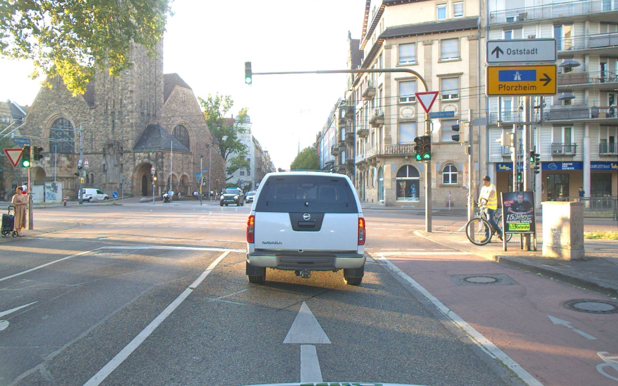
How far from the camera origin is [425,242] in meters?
14.6

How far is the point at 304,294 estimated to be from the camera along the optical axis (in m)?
7.56

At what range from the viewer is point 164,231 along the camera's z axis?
18194mm

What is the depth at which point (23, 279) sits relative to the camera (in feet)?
29.9

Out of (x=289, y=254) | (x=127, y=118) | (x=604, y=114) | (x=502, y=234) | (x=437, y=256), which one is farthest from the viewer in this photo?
(x=127, y=118)

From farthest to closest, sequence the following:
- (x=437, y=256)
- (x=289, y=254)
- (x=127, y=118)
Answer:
(x=127, y=118)
(x=437, y=256)
(x=289, y=254)

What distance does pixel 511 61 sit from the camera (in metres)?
11.3

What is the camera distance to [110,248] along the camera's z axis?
1324 centimetres

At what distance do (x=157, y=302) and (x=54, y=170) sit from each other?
253 ft

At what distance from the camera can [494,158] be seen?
46056mm

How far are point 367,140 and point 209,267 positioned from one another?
52.7 metres

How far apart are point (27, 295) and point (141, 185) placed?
71606 millimetres

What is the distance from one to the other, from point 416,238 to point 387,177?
3398 cm

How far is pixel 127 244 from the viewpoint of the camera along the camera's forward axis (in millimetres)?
14479

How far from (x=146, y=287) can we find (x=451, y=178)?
47.5 meters

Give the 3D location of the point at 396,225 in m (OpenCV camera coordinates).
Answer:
(3.35, 1.37, 21.06)

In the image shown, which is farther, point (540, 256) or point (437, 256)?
point (437, 256)

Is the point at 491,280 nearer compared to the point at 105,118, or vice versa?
the point at 491,280

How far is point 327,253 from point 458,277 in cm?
276

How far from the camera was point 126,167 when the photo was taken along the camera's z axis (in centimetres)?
7479

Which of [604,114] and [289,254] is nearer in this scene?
[289,254]

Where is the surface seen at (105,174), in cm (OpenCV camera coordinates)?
(-3068, -221, 7624)

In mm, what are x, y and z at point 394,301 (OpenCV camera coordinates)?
(1118, 1488, 7255)
